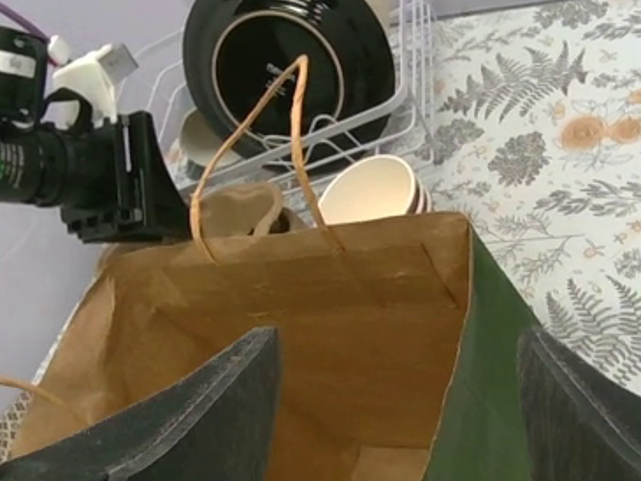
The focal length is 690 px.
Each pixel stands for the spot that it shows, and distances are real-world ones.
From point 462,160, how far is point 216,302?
14.27 inches

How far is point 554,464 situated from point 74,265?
90.5cm

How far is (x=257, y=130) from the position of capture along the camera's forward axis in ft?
2.351

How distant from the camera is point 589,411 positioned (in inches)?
3.63

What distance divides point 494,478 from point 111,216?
412 mm

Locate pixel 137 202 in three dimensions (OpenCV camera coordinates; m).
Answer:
(-0.144, -0.030, 0.572)

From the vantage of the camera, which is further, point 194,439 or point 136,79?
point 136,79

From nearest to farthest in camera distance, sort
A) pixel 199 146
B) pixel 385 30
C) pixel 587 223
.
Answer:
pixel 587 223
pixel 385 30
pixel 199 146

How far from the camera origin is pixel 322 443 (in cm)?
50.4

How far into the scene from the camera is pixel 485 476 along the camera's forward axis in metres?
0.241

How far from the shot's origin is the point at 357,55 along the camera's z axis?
653mm

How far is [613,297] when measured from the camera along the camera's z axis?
1.609ft

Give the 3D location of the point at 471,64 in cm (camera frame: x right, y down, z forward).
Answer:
(16.3, -19.0, 73.2)

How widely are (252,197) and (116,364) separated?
4.65 inches

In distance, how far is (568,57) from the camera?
2.146 feet

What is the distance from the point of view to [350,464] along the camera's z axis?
1.717 feet

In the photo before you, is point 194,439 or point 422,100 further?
point 422,100

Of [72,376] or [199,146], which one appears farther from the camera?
[199,146]

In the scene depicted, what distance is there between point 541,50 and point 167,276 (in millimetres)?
484

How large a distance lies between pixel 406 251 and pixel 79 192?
1.139 feet

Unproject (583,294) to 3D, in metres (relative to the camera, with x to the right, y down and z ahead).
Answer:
(0.200, 0.041, 0.505)

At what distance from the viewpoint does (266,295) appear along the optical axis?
34.8cm

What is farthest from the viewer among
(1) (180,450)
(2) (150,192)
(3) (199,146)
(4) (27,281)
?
(4) (27,281)
